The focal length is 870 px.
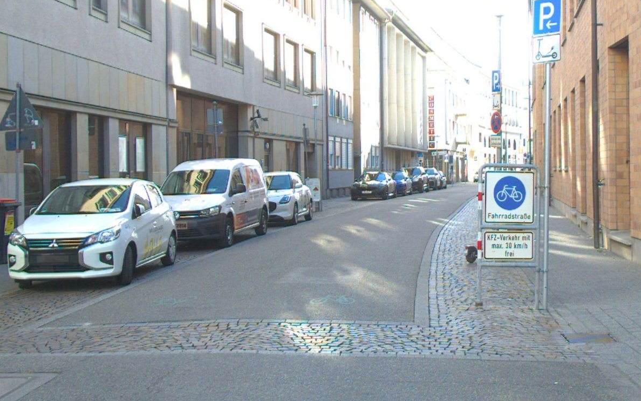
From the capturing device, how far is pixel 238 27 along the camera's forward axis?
3236cm

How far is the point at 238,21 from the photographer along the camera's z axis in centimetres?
3231

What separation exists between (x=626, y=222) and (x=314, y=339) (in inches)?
358

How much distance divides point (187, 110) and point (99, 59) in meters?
7.62

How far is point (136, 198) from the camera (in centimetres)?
1373

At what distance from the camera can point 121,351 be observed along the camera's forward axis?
25.9ft

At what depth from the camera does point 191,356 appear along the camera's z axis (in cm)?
746

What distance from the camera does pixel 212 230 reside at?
58.5ft

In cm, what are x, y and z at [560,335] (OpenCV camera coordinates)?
(239, 128, 856)

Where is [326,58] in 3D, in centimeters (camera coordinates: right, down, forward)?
(33, -708, 4530)

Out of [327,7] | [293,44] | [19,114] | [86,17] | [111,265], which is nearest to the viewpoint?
[111,265]

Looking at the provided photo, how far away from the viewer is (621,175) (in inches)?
603

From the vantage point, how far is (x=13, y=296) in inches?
489

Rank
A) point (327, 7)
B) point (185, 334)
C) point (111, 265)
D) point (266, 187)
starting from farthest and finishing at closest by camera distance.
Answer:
point (327, 7) → point (266, 187) → point (111, 265) → point (185, 334)

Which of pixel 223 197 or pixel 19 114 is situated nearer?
pixel 19 114

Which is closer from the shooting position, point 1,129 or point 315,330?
point 315,330

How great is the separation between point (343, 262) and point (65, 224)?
4.46m

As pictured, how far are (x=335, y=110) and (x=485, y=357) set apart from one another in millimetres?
40129

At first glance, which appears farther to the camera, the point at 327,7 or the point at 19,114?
the point at 327,7

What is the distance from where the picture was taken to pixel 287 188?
83.1 feet

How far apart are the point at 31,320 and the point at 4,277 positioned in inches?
161

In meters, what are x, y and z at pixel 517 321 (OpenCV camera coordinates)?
(2.13, 1.25, 9.36)

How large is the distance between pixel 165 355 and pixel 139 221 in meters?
6.24
